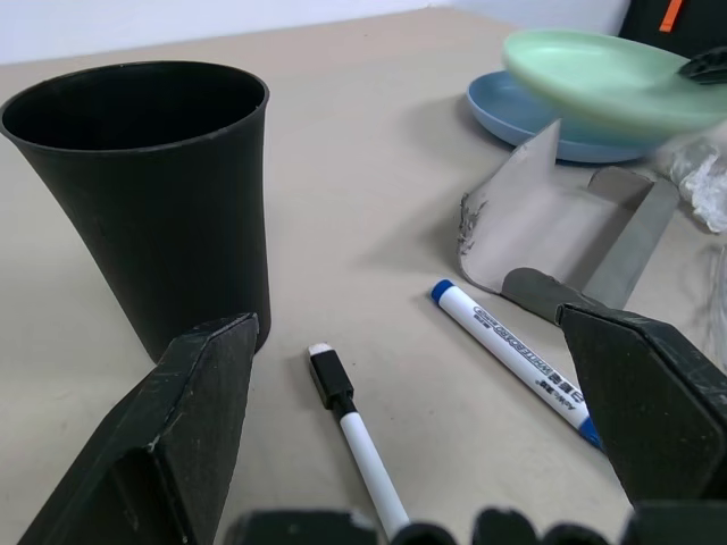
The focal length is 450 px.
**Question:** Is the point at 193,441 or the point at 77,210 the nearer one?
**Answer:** The point at 193,441 is closer.

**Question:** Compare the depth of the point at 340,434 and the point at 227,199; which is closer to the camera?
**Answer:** the point at 227,199

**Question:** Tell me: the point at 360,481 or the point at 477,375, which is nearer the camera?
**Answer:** The point at 360,481 is in front.

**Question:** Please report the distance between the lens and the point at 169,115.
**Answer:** The point at 169,115 sits about 0.164 meters away.

